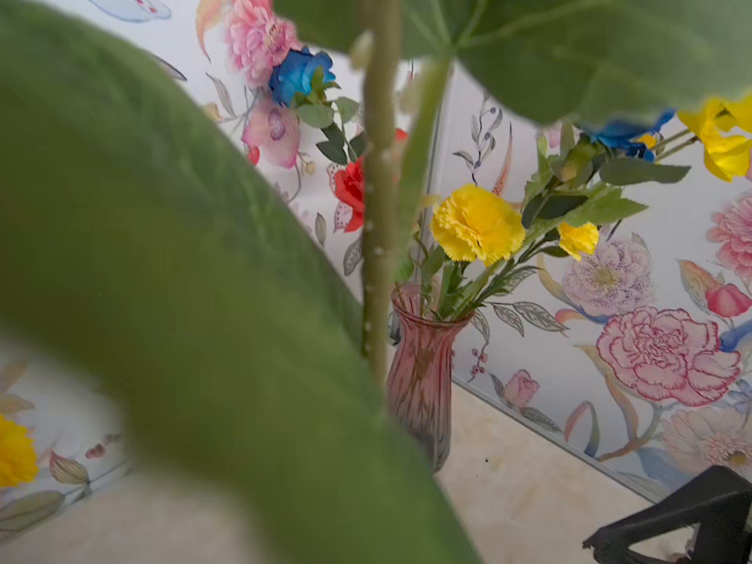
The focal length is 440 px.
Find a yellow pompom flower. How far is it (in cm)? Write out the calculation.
Pixel: (476, 223)
Edge pixels: (451, 195), (502, 258)
Size in pixels = sqrt((502 - 451)^2 + (258 - 195)^2) = 81 px
Actual size: about 6.7 cm
Depth = focal length * actual size / size in pixels = 440 * 6.7 / 81 = 36.4 cm
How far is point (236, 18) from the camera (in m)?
0.47
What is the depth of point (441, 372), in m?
0.52
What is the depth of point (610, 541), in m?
0.19
